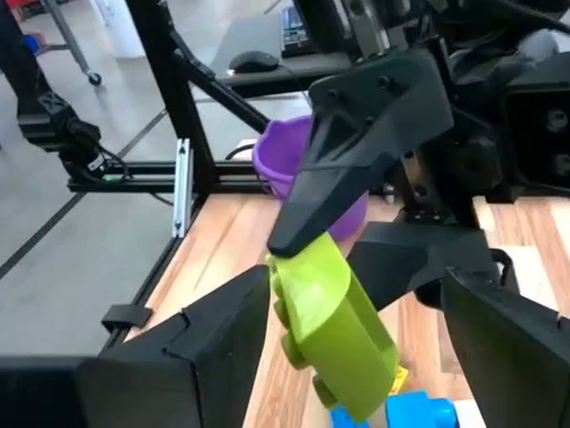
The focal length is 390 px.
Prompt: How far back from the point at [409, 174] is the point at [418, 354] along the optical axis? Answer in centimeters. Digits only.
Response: 22

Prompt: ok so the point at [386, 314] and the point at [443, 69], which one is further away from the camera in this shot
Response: point at [386, 314]

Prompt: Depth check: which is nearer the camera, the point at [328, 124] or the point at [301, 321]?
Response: point at [301, 321]

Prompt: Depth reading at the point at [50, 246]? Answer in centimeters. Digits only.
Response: 206

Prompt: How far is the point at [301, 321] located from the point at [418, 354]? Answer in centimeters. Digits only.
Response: 35

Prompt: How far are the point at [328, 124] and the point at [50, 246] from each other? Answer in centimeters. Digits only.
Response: 226

